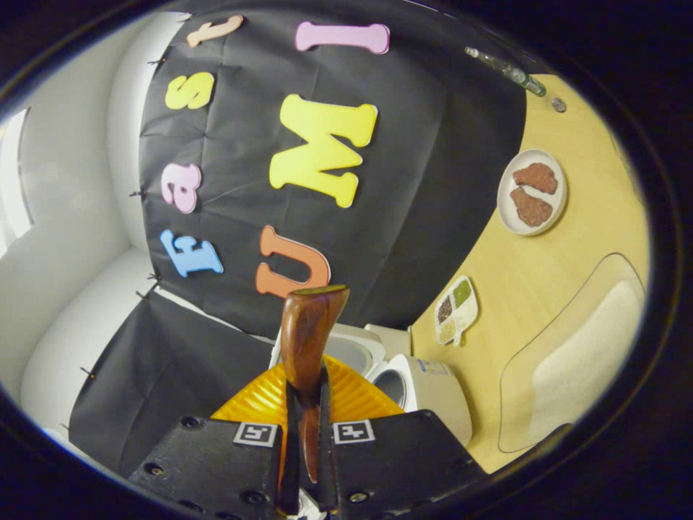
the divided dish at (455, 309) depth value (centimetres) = 53.7
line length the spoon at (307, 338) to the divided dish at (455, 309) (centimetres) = 54.2
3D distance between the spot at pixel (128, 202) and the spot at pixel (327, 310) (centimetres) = 216.7
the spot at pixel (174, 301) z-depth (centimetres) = 92.2
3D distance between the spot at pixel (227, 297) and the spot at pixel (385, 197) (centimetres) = 76.5
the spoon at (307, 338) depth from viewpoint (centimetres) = 9.7
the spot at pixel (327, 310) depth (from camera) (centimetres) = 10.0
